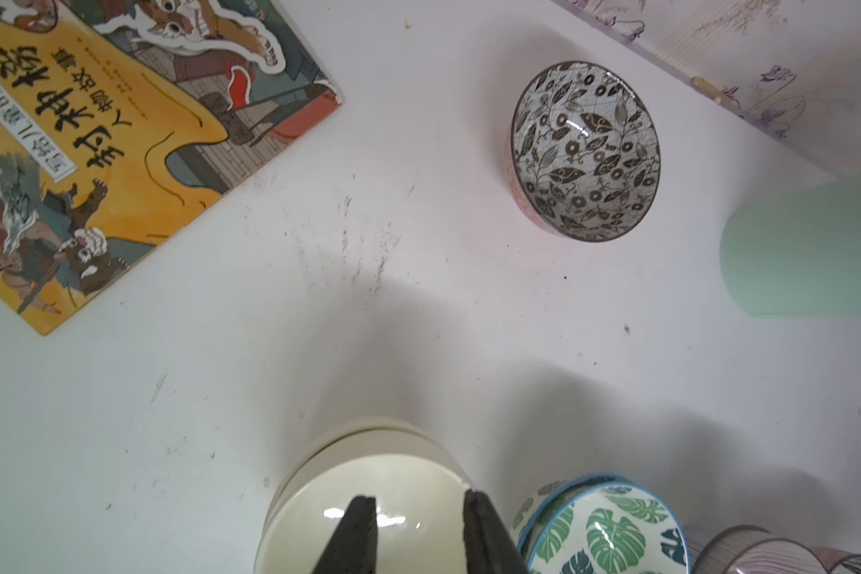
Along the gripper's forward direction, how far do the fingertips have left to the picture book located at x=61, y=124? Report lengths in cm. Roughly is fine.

18cm

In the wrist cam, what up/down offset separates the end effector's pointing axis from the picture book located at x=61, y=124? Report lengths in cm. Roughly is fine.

up: 7cm

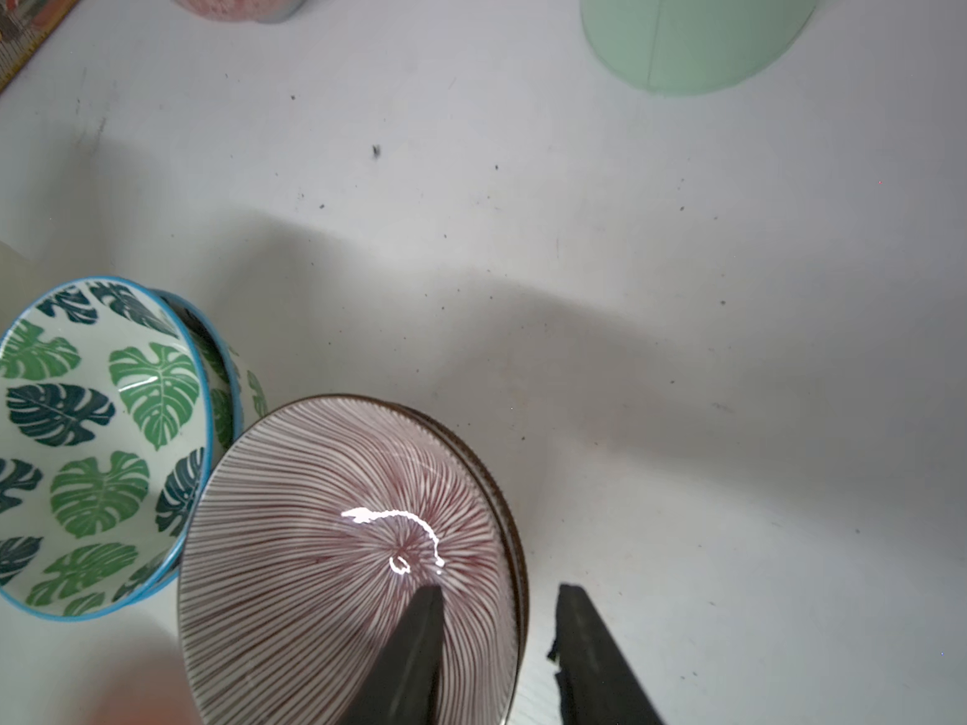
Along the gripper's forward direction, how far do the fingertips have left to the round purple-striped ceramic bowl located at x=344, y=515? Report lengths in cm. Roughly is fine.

6cm

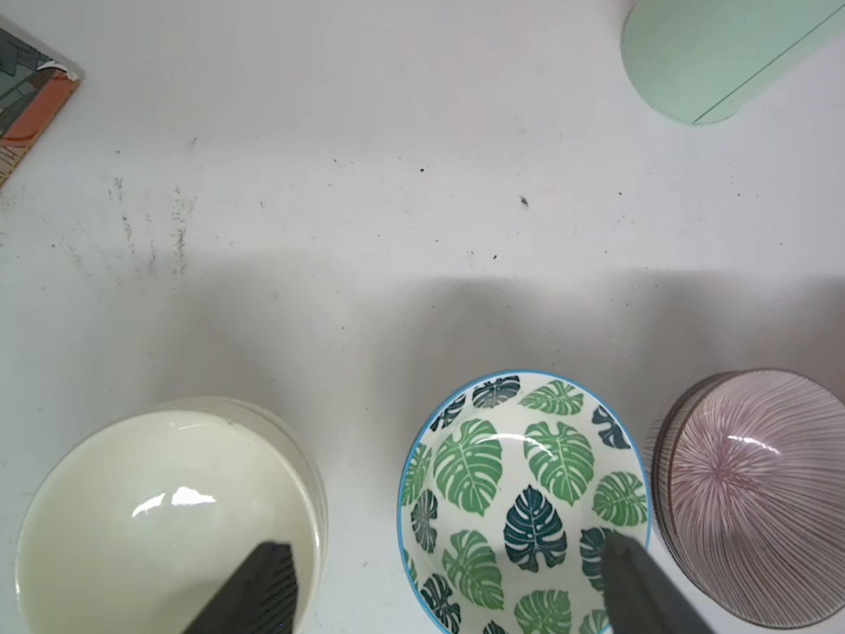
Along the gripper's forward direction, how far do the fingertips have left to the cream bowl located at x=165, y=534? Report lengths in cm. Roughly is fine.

10cm

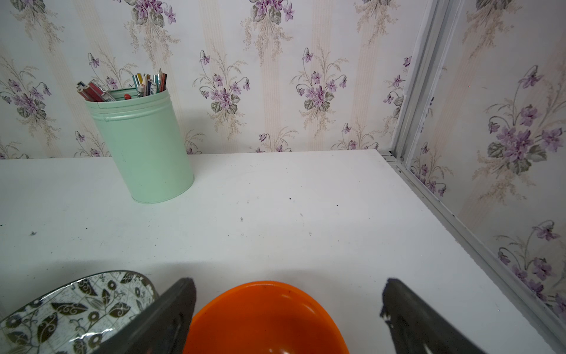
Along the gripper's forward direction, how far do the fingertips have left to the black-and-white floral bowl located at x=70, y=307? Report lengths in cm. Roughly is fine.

3cm

